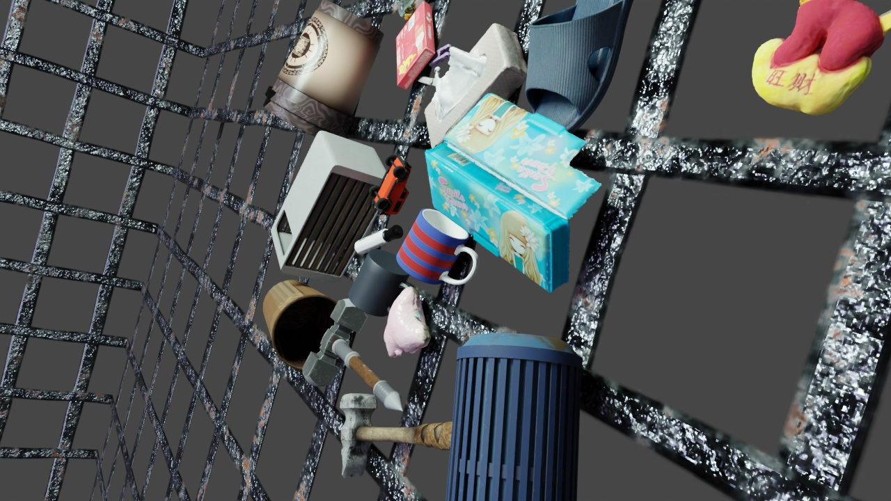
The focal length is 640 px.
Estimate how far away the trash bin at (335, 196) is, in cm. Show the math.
Edge pixels: (361, 143), (297, 275)
Real size parallel to the image plane ≈ 26.0 cm
Size in the image = √((361 − 297)² + (275 − 143)²) = 147 px
Distance = focal length × real size / size in the image = 640 × 26.0 / 147 = 113.2 cm
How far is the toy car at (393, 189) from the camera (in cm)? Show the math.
Edge pixels: (407, 162), (379, 212)
Real size parallel to the image plane ≈ 9.2 cm
Size in the image = √((407 − 379)² + (212 − 162)²) = 57 px
Distance = focal length × real size / size in the image = 640 × 9.2 / 57 = 103.3 cm
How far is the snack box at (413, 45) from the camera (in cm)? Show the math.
Edge pixels: (423, 1), (405, 89)
Real size parallel to the image plane ≈ 15.1 cm
Size in the image = √((423 − 405)² + (89 − 1)²) = 90 px
Distance = focal length × real size / size in the image = 640 × 15.1 / 90 = 107.4 cm
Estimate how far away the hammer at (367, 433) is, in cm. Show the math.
Edge pixels: (340, 435), (451, 435)
Real size parallel to the image plane ≈ 14.9 cm
Size in the image = 451 − 340 = 111 px
Distance = focal length × real size / size in the image = 640 × 14.9 / 111 = 85.9 cm
